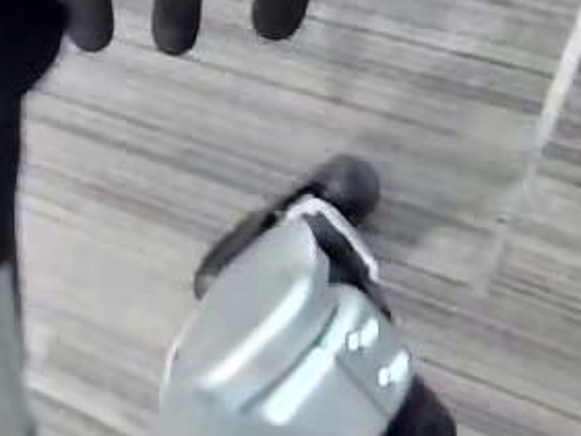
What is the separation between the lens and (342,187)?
54.8 centimetres

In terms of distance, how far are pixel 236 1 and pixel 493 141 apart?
254 mm

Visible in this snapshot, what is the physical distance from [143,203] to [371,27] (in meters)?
0.264

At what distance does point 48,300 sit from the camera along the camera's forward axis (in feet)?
2.012

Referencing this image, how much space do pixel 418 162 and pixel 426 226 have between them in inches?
2.14

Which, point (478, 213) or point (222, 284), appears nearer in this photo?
point (222, 284)

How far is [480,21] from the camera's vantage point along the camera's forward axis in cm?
54.3

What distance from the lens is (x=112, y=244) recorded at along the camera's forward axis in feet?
1.965

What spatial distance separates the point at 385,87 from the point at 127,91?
0.794ft

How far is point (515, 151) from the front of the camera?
54.7 cm

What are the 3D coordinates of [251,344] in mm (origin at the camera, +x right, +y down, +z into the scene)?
(-16, 47, 243)

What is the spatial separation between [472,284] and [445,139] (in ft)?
0.397

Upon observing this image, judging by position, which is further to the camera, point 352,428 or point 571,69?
point 571,69

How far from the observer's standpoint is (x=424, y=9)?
1.796 feet

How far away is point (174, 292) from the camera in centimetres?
59.3

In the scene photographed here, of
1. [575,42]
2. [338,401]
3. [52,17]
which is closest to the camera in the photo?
[52,17]

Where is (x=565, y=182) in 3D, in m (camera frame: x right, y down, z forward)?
(0.214, -0.031, 0.545)

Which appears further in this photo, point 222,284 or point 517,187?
point 517,187

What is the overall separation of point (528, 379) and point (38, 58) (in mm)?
564

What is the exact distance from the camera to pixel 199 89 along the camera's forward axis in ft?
1.897

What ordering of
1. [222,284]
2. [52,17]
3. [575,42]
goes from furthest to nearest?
[575,42] > [222,284] > [52,17]

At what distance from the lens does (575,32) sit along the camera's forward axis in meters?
0.535

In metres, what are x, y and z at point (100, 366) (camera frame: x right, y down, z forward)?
(-0.187, 0.146, 0.610)
